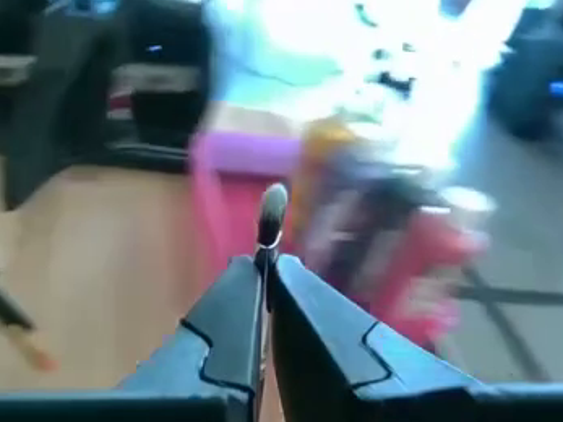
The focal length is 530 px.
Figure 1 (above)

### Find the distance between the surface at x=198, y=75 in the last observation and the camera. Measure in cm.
roughly 21.3 cm

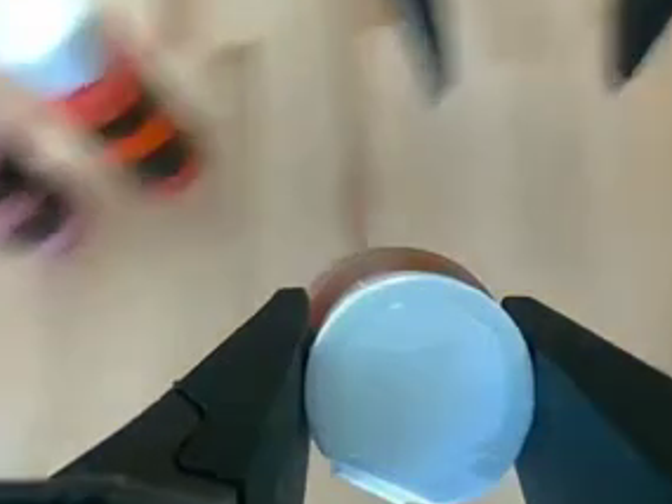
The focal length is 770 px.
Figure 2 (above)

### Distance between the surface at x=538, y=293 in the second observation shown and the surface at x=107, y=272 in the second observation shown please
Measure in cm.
roughly 15.5 cm

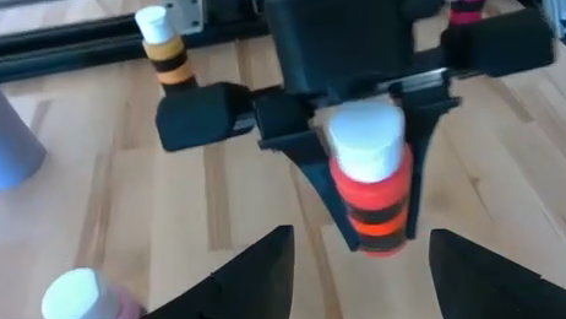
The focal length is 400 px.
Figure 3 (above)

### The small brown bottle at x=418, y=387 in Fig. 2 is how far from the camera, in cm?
roughly 9.1 cm

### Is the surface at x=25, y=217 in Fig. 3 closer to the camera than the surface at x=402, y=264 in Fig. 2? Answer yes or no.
no

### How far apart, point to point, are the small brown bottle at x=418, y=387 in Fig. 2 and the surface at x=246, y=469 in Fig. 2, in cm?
roughly 3.3 cm

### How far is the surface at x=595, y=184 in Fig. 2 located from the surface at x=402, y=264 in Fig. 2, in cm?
roughly 18.4 cm

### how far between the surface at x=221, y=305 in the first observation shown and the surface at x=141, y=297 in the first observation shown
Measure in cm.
roughly 38.1 cm

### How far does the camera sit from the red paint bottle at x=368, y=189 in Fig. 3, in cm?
roughly 15.2 cm

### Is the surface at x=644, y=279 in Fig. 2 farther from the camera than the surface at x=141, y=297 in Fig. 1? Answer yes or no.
no

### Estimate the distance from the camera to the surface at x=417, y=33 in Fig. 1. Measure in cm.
roughly 396.3 cm

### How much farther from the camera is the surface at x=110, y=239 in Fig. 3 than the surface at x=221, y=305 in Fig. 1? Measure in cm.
24.7 cm

